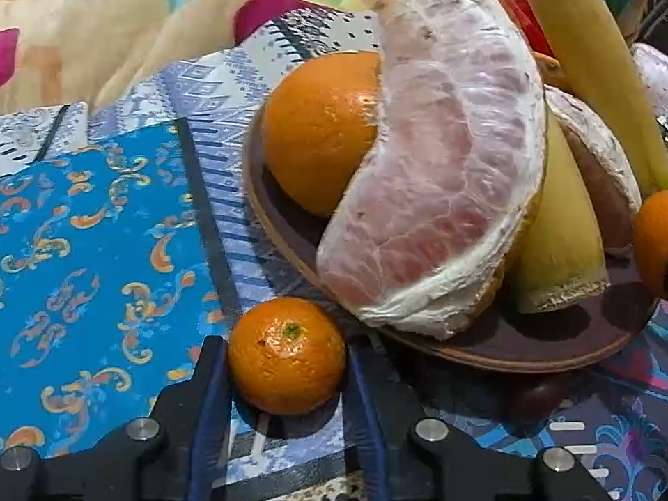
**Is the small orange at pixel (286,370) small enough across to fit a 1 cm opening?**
No

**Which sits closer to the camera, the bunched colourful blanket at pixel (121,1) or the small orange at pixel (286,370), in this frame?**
The small orange is in front.

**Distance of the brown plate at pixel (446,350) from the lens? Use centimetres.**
Its depth is about 10.8 cm.

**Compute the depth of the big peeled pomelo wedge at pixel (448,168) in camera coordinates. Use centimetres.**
The big peeled pomelo wedge at pixel (448,168) sits about 10.2 cm away.

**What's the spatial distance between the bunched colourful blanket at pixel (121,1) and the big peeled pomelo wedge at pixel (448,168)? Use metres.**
Around 0.412 m, point to point.

